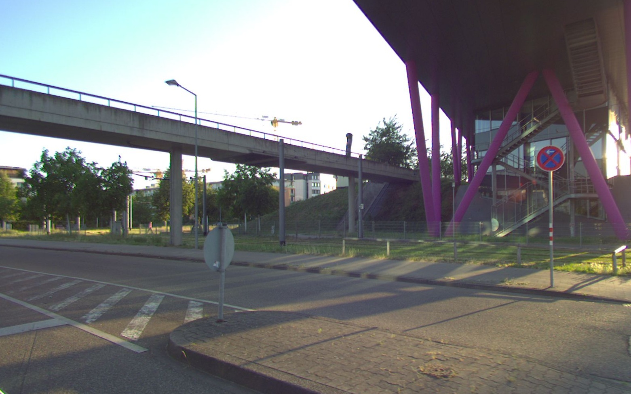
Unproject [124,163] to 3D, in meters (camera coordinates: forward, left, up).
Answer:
(37.40, 17.12, 2.87)

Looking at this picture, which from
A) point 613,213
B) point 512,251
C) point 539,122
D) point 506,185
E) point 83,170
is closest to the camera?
point 512,251

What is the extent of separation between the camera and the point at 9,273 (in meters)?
12.7

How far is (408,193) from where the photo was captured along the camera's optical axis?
43.6m

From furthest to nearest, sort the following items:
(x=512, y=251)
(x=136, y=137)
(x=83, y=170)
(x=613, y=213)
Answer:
(x=83, y=170)
(x=613, y=213)
(x=136, y=137)
(x=512, y=251)

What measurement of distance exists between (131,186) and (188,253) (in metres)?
15.9

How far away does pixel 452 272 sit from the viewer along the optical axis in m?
11.4

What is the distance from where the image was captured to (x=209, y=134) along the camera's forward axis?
25501 millimetres

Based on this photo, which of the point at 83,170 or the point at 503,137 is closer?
the point at 503,137

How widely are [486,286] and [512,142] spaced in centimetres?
2424

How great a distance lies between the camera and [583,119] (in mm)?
30685

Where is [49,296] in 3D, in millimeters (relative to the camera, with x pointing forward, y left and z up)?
(8319, 5319, -1958)

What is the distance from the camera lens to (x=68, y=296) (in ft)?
27.2

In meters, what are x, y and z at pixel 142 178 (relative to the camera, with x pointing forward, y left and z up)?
(38.30, 15.88, 1.63)

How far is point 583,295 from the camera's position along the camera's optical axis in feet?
26.6

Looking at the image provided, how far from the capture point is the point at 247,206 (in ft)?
140

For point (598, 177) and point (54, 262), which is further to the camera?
point (598, 177)

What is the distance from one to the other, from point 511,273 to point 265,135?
2162 cm

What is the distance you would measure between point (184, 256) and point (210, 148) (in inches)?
356

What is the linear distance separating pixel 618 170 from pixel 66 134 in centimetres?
4093

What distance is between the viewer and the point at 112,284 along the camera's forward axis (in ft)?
33.5

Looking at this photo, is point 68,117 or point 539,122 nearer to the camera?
point 68,117

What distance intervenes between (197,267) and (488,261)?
33.6ft
